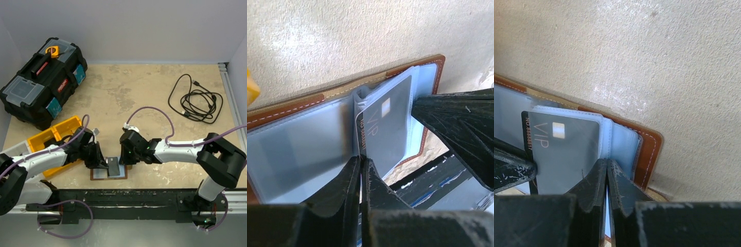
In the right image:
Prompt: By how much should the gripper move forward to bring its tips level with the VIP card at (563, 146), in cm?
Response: 1.2

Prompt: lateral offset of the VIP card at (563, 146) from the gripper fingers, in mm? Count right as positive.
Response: -31

